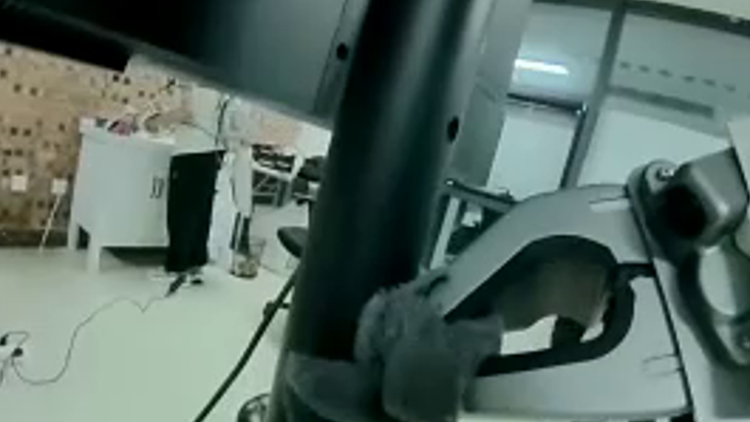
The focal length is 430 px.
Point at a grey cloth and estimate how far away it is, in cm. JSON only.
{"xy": [397, 395], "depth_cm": 13.3}
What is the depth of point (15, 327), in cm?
140.6
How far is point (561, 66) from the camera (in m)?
2.999
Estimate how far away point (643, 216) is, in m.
0.149
